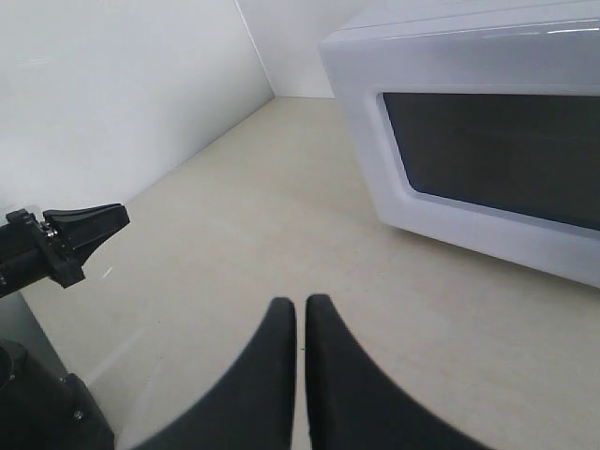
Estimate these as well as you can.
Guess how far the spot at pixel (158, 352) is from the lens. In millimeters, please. About 567 millimeters.
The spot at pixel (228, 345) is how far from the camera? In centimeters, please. About 53.6 centimeters.
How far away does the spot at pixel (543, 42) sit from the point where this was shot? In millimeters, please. About 301 millimeters.
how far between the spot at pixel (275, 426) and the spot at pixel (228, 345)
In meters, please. About 0.496 meters.
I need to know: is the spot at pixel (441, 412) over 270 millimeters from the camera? Yes.
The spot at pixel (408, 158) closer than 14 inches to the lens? No.
